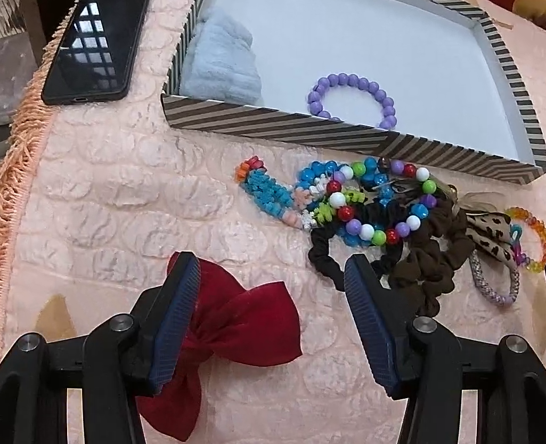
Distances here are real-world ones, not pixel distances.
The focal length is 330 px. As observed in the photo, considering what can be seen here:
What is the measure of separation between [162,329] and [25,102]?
0.808 ft

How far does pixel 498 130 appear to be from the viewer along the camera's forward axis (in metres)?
0.265

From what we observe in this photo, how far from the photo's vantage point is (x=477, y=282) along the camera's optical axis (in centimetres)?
21.2

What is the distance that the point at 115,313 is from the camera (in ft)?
0.573

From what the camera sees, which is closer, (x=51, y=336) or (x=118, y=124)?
(x=51, y=336)

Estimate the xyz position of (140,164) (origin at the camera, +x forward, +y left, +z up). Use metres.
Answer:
(0.201, 0.087, 0.036)

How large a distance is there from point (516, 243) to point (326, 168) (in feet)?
0.609

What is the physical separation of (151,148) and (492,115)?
1.048 ft

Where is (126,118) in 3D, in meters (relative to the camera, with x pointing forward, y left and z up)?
(0.208, 0.104, 0.071)

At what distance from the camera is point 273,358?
0.535 ft

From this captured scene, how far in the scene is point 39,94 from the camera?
0.202m

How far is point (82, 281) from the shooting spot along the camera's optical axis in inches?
6.91

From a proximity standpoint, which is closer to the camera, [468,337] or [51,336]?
[51,336]

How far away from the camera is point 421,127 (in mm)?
248

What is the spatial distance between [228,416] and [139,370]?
12.7cm

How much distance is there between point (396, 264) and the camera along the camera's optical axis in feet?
0.657

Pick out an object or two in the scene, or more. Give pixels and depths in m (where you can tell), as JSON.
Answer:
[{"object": "purple bracelet", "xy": [355, 101]}, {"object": "red bow", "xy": [243, 324], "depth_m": 0.171}, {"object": "folded blue cloth", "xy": [224, 59], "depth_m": 0.188}, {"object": "tray", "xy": [510, 59], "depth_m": 0.263}, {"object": "counter", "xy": [104, 176], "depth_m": 0.196}, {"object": "phone", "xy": [98, 43], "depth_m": 0.217}]

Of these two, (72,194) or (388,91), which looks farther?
(388,91)
